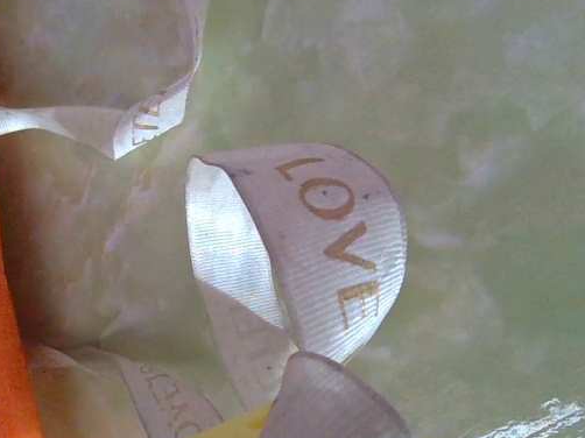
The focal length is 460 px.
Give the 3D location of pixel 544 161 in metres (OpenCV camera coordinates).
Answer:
(0.077, -0.018, 0.140)

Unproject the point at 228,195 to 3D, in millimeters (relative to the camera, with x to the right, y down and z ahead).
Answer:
(-17, -6, 124)

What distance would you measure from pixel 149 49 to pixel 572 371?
0.194 metres

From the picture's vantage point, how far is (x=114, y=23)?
0.196 metres

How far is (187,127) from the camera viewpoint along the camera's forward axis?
185 millimetres

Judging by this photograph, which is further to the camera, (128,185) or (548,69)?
(128,185)

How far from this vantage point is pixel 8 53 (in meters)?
0.219

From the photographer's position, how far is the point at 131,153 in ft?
0.639

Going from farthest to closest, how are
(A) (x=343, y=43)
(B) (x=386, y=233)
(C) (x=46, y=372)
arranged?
1. (C) (x=46, y=372)
2. (A) (x=343, y=43)
3. (B) (x=386, y=233)

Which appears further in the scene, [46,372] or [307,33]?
[46,372]

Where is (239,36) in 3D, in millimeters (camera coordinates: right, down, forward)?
(-20, -69, 175)

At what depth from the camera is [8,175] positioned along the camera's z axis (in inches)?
8.72

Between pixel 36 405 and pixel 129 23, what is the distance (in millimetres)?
174

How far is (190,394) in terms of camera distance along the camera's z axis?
0.176 meters

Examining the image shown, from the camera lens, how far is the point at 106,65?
19.8 cm

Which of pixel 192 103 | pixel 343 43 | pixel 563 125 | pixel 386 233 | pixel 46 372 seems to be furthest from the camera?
pixel 46 372

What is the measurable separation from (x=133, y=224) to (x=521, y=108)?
15.4 cm

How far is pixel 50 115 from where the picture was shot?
7.67 inches

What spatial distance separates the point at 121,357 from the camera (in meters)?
0.200

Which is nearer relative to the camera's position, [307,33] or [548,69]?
[548,69]

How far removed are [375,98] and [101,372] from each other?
0.552 feet

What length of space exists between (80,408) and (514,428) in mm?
187

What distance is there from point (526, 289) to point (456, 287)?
2.1cm
